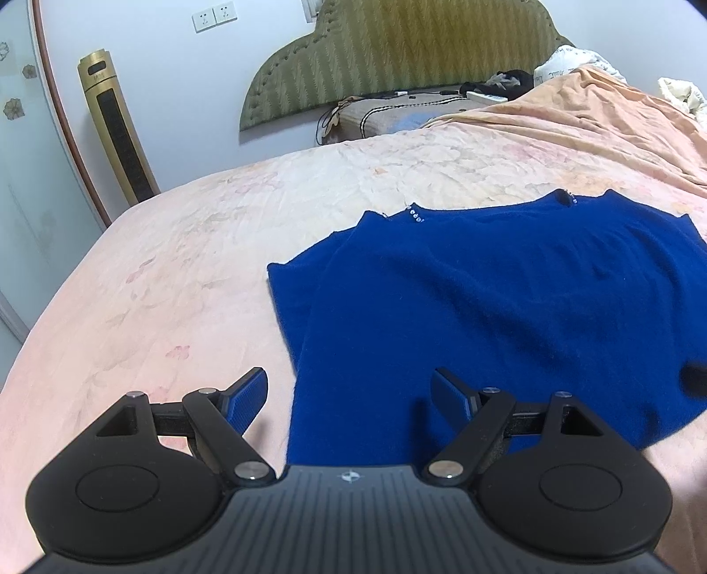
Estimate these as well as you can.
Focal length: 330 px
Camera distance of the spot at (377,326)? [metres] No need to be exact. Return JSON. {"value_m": 0.22}
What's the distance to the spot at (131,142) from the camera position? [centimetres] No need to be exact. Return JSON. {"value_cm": 87}
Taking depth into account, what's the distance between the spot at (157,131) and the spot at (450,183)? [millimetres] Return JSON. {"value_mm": 1245}
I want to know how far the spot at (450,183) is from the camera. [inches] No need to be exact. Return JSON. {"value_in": 15}
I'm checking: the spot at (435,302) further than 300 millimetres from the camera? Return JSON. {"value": false}
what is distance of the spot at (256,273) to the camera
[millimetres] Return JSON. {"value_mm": 311}
